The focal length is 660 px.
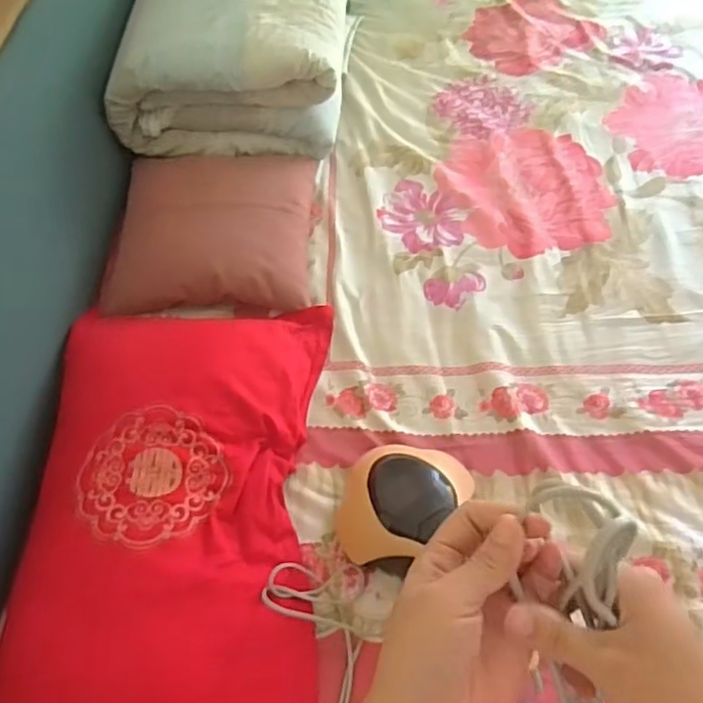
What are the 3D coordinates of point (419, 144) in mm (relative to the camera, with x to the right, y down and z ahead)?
(148, -448, 1408)

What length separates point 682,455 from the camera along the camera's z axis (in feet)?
3.253

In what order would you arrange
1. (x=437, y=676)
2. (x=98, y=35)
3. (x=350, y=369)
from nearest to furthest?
(x=437, y=676)
(x=350, y=369)
(x=98, y=35)

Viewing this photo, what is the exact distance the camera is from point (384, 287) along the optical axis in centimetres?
119.7

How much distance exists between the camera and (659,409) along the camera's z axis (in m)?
1.033

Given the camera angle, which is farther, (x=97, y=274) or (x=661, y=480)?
(x=97, y=274)

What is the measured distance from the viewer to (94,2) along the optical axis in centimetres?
123.6

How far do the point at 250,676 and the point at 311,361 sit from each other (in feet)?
1.621

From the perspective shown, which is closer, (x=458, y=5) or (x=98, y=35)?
(x=98, y=35)

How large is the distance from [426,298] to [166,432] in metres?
0.513

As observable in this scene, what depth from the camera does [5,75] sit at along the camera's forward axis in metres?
0.994

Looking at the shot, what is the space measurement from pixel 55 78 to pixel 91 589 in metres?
0.850

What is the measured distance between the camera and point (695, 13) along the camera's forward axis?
160.0 cm

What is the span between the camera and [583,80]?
1496 millimetres

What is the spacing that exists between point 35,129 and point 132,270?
0.279 meters

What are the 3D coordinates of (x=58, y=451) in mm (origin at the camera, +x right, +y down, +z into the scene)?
(-438, 149, 975)

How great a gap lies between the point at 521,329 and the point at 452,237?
0.242 meters

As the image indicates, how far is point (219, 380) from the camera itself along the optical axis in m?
0.997

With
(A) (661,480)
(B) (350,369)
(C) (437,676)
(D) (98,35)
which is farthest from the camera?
(D) (98,35)

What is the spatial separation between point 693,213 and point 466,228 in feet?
1.378

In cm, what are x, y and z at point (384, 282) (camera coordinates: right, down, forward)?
(6.1, -12.8, 120.1)

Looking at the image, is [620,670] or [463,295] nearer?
[620,670]

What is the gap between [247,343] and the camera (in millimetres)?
1027
